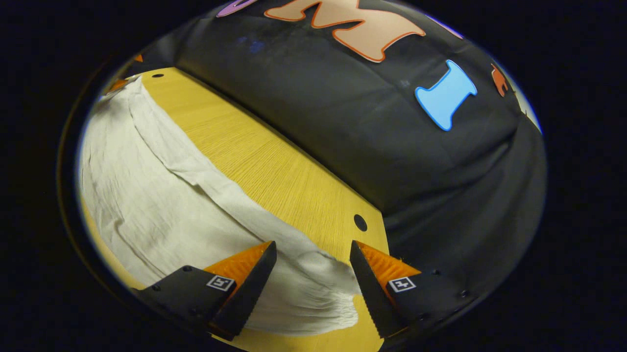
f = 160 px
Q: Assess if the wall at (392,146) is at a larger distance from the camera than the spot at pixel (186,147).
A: Yep.
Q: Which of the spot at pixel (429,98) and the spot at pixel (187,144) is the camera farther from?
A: The spot at pixel (429,98).
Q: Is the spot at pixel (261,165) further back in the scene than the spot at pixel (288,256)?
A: Yep.
